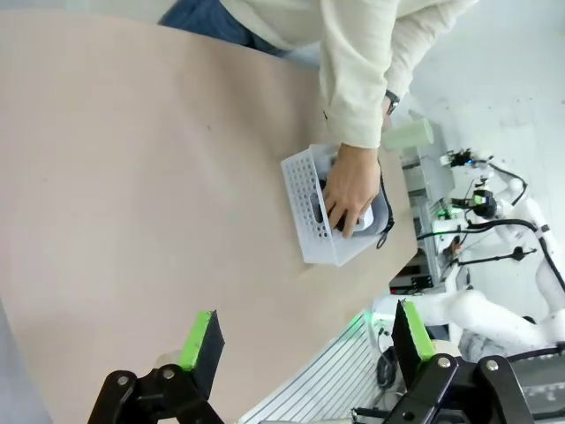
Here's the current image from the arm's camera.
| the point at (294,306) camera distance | 0.55 m |
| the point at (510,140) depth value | 2.33 m |
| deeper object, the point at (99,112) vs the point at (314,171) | The point at (314,171) |
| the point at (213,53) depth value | 0.47 m |
